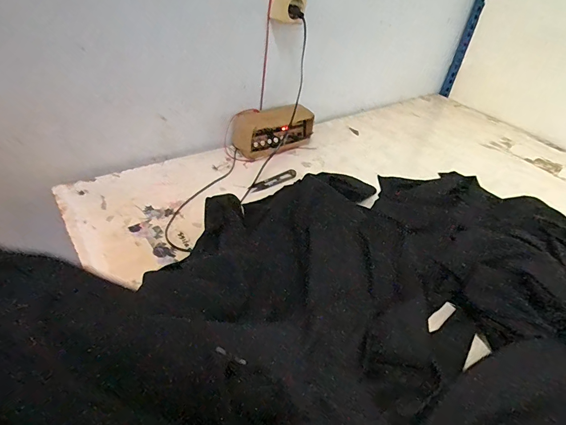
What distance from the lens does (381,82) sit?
3.442ft

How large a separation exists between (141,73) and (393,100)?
2.644ft

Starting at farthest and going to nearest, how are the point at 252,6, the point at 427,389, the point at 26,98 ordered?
1. the point at 252,6
2. the point at 26,98
3. the point at 427,389

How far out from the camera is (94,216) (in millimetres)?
596

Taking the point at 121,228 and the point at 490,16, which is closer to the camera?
the point at 121,228

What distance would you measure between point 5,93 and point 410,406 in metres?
0.564

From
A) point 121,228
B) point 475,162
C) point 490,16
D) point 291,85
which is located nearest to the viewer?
point 121,228

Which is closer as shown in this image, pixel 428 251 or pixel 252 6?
pixel 428 251

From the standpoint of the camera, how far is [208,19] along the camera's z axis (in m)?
0.642

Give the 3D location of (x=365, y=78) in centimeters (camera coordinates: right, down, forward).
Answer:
(23.1, -37.8, 99.9)

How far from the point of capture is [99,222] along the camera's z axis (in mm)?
591

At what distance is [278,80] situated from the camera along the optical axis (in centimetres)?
78.9

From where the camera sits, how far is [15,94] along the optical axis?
0.424 metres

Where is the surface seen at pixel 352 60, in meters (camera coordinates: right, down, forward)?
(0.182, -0.400, 0.934)

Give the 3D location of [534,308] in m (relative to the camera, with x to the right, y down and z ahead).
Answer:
(0.335, 0.128, 0.473)

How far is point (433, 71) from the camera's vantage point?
114.0 cm

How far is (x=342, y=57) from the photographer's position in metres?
0.907

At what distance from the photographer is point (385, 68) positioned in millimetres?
1025

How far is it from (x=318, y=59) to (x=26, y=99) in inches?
24.36

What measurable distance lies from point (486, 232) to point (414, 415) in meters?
0.318

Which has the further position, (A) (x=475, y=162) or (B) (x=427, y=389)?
(A) (x=475, y=162)

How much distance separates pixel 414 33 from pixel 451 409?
975mm

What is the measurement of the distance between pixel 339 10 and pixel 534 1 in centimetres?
58.0
